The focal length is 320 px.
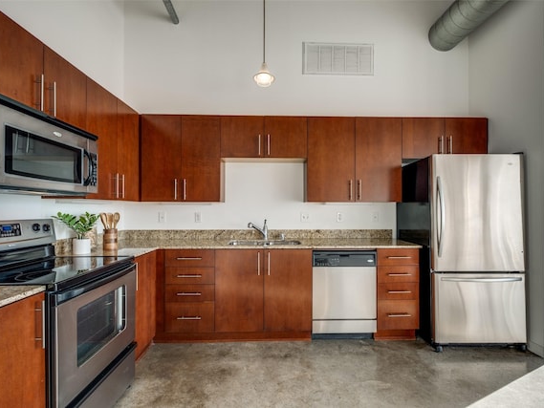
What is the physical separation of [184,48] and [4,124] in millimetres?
2633

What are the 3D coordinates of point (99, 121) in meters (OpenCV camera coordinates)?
(-1.31, -0.63, 2.48)

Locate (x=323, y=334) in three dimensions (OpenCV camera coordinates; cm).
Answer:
(49, 125, 306)

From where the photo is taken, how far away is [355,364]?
2577 millimetres

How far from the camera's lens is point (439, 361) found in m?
2.61

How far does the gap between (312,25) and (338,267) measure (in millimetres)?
2725

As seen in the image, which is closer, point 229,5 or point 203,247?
point 203,247

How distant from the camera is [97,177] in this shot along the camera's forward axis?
2.38 m

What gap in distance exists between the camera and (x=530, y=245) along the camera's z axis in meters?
2.76

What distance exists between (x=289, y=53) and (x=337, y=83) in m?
0.65

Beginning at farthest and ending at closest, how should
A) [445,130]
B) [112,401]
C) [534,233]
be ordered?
[445,130] > [534,233] > [112,401]

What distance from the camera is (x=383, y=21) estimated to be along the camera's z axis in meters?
3.67

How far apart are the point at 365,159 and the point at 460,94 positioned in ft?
5.00

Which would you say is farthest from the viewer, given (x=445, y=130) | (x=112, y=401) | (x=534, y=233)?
(x=445, y=130)

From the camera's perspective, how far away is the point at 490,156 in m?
2.75

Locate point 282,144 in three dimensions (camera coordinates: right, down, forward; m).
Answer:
(0.11, -0.60, 3.24)

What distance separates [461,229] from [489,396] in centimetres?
127

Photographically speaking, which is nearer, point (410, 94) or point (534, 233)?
point (534, 233)

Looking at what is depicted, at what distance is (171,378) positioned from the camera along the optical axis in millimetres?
2398

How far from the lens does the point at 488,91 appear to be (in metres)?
3.33

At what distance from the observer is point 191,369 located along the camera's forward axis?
2534mm

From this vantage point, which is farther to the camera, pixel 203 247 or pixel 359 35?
pixel 359 35

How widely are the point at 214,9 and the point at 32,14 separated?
1901 millimetres
